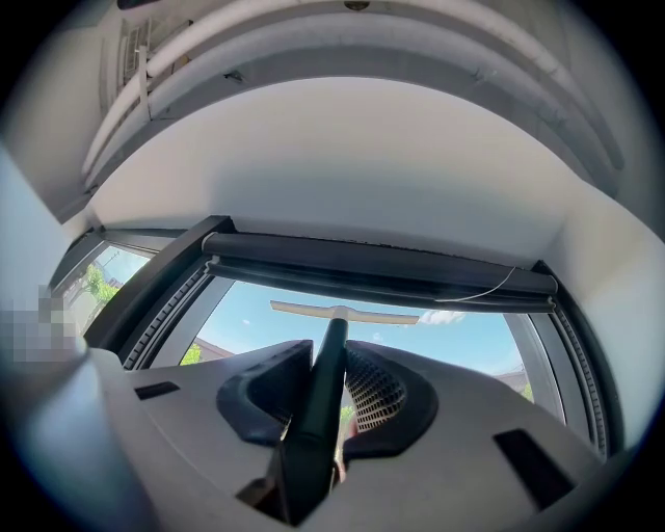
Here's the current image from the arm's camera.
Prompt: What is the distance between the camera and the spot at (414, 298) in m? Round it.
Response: 0.21m

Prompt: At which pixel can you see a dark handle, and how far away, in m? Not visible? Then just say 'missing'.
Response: (319, 404), 0.07m

